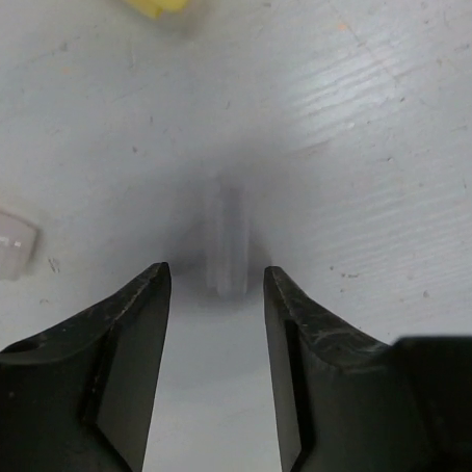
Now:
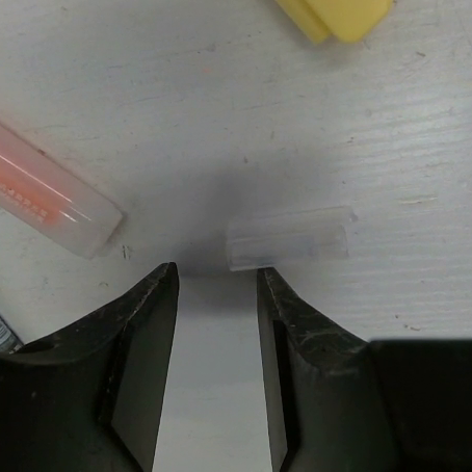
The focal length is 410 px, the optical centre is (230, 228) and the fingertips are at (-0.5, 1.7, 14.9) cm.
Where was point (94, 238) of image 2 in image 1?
[12, 260]
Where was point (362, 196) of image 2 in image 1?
[258, 159]
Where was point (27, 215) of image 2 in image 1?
out of view
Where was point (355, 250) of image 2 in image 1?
[268, 212]
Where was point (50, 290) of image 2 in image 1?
out of view
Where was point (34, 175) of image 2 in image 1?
out of view
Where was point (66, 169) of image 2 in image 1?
out of view
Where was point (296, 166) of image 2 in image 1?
[184, 144]
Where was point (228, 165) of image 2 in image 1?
[120, 159]
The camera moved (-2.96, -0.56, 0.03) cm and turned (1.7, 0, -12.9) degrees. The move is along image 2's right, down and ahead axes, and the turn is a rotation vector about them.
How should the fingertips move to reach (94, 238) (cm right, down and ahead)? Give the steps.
In image 1: (12, 260)
Lens distortion: small
With the camera's turn undone = (12, 260) rotated by (-1.7, 0, 12.9) degrees = (9, 223)
Shift in x = 9 - 94 = -85 px
Pixels from centre = 9 - 230 = -221 px
Depth = (focal length * move right - pixels from centre * move ahead) / shift = (410 * (-2.96) - (-221) * 0.03) / (-85) = (-1213.6 - (-6.63)) / (-85) = -1206.97 / (-85) = 14.2 cm
Right of the camera = (x - centre x) * depth / focal length = (94 - 230) * 14.2 / 410 = -4.7 cm
Down from the camera = (y - centre y) * depth / focal length = (238 - 228) * 14.2 / 410 = 0.3 cm
From the fingertips = (right, down, depth) - fingertips = (-4.7, 0.3, 14.2) - (-0.5, 1.7, 14.9) = (-4.2, -1.4, -0.7) cm
Between the fingers? maybe
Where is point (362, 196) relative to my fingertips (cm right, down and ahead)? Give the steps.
In image 1: (258, 159)
Lens distortion: small
With the camera's turn undone = (258, 159) rotated by (-1.7, 0, 12.9) degrees = (271, 179)
Shift in x = 271 - 362 = -91 px
Pixels from centre = 271 - 230 = 41 px
Depth = (focal length * move right - pixels from centre * move ahead) / shift = (410 * (-2.96) - 41 * 0.03) / (-91) = (-1213.6 - 1.23) / (-91) = -1214.83 / (-91) = 13.3 cm
Right of the camera = (x - centre x) * depth / focal length = (362 - 230) * 13.3 / 410 = 4.3 cm
Down from the camera = (y - centre y) * depth / focal length = (196 - 228) * 13.3 / 410 = -1.0 cm
From the fingertips = (right, down, depth) - fingertips = (4.3, -1.0, 13.3) - (-0.5, 1.7, 14.9) = (4.8, -2.7, -1.6) cm
Between the fingers? no
